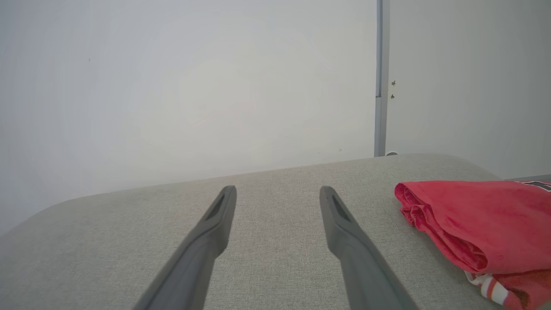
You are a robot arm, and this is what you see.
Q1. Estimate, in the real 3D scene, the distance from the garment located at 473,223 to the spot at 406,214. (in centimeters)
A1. 6.9 cm

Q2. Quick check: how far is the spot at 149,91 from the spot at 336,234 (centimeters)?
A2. 67.4 cm

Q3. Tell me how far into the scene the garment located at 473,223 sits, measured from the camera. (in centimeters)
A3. 20.1 cm

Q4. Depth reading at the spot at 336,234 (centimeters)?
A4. 8.2 cm

